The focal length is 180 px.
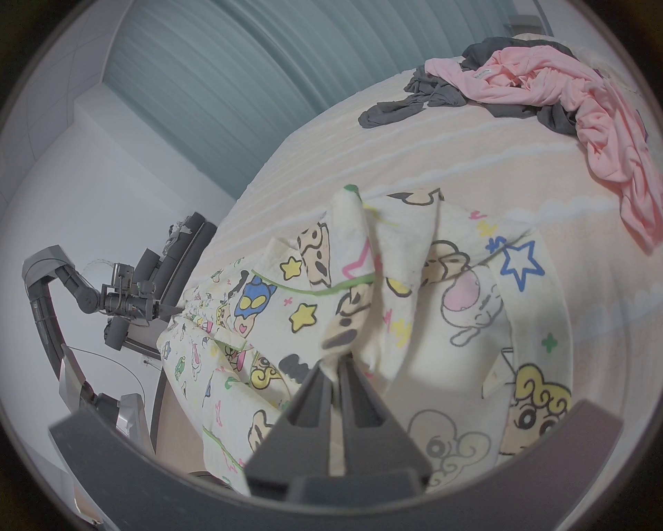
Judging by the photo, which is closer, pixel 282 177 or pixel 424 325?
pixel 424 325

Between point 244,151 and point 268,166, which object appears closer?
point 268,166

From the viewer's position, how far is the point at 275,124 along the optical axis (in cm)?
127.6

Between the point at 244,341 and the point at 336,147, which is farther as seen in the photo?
the point at 336,147

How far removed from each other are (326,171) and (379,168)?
0.116 meters

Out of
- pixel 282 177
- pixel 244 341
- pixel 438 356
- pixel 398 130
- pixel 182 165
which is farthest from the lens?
pixel 182 165

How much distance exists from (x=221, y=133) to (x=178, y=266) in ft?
4.590

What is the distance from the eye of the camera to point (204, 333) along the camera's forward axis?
193mm

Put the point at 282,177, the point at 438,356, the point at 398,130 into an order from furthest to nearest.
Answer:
the point at 282,177
the point at 398,130
the point at 438,356

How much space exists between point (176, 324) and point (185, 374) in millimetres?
182

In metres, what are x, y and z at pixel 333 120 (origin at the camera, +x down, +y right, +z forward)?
(-0.525, 0.009, 0.535)

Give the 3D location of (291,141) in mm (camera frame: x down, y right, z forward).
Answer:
(-644, -205, 800)

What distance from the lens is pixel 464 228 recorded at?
0.261ft

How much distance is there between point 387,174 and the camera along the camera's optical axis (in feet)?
0.595

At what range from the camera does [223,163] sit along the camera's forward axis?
1.667 metres

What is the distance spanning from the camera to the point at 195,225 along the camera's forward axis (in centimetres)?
166.4

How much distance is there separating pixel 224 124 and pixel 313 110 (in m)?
0.912

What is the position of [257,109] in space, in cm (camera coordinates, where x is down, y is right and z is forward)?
(-134.1, -63.2, 116.1)

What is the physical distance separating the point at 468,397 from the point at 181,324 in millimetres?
424

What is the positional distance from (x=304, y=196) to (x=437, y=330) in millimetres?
258

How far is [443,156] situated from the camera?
15.0 centimetres

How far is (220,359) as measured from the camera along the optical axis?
0.467 feet

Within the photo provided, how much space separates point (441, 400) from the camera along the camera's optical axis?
6.2 centimetres
